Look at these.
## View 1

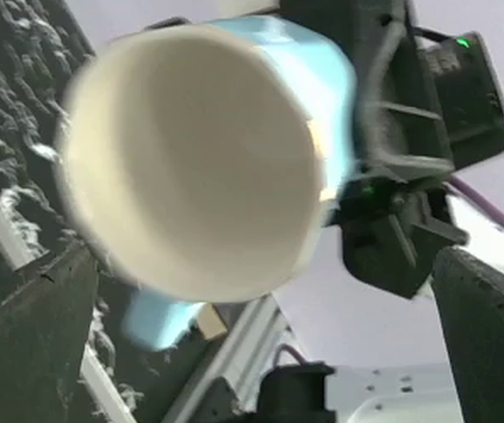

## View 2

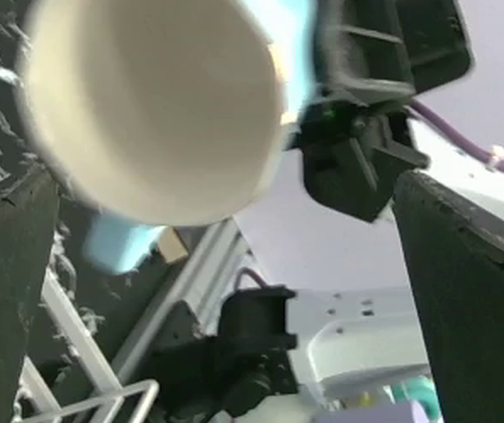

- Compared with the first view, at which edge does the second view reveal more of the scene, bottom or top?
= bottom
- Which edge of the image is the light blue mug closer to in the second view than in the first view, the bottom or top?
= top
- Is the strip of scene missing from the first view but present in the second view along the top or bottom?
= bottom
